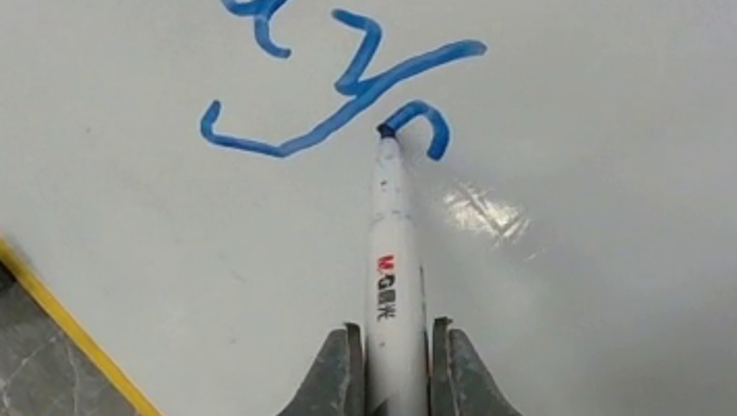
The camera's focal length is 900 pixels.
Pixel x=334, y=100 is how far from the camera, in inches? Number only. 7.5
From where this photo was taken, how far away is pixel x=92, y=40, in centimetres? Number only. 21.4
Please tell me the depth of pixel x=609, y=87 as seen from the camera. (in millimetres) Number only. 164
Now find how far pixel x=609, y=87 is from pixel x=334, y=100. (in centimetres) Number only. 5.8
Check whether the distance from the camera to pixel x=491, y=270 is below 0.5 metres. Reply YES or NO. YES
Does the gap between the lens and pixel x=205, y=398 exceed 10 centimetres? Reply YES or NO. YES
